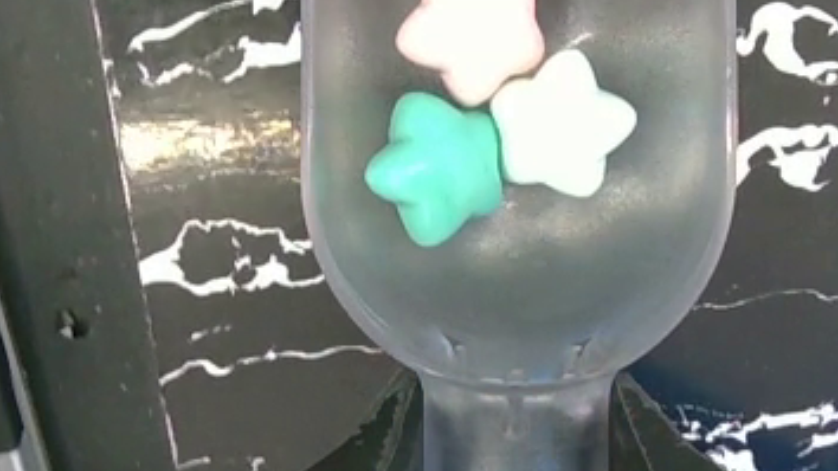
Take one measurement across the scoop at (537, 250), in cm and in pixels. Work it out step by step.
Actual size ≈ 5.2 cm
Edge pixels: (318, 250), (720, 250)
Apparent size = 720 - 318 = 402 px
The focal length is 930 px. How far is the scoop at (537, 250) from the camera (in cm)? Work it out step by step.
Depth = focal length * actual size / apparent size = 930 * 5.2 / 402 = 12.0 cm
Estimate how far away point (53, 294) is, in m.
0.251
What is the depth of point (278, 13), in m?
0.223
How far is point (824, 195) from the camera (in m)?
0.307
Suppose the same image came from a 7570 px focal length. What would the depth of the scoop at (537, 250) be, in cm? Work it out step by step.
Depth = focal length * actual size / apparent size = 7570 * 5.2 / 402 = 97.9 cm
